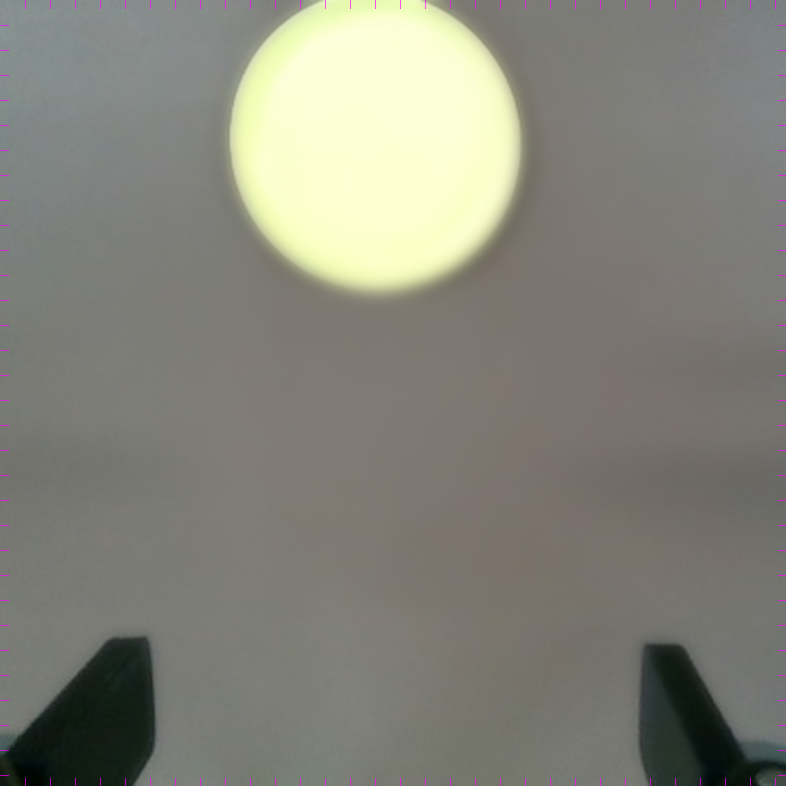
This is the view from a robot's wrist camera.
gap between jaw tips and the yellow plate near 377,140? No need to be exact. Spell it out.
Seventeen inches
